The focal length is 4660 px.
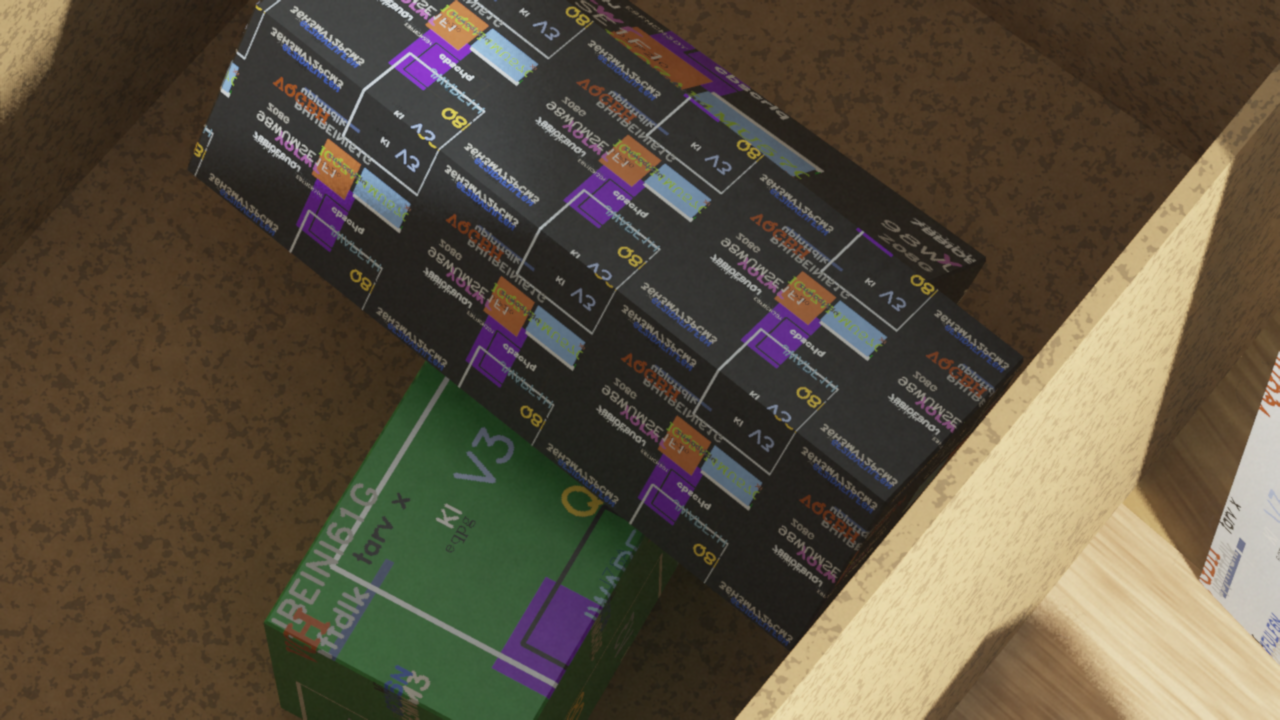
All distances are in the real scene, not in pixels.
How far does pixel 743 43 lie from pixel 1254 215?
0.221 meters

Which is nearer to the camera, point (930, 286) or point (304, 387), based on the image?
point (930, 286)

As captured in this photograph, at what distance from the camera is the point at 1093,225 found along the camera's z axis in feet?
4.417

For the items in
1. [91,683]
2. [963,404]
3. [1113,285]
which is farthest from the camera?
[91,683]

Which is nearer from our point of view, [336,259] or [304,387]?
[336,259]

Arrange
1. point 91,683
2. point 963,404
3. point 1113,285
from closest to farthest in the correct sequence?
point 1113,285 < point 963,404 < point 91,683

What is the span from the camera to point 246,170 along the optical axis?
1.223 metres

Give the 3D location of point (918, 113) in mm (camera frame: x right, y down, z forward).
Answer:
(81, -72, 1360)

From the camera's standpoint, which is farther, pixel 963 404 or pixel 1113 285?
pixel 963 404

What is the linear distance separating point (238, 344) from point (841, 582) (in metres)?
0.226

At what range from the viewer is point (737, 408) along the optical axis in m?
1.168

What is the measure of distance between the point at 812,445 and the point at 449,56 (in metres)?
0.142

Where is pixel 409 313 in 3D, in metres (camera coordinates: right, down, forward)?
(-0.060, -0.012, 1.217)

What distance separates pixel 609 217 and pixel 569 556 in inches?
3.90

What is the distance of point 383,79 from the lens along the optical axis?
3.898 feet

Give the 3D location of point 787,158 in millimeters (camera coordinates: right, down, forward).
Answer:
(40, -55, 1277)

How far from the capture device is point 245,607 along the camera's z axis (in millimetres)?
1300

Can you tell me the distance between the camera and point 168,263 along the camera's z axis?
1.340 meters

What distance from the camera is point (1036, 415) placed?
3.634ft

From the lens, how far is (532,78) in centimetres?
120.7

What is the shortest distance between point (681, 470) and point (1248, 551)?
0.557 feet

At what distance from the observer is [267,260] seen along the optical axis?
134.0 centimetres

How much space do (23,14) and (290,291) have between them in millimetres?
136
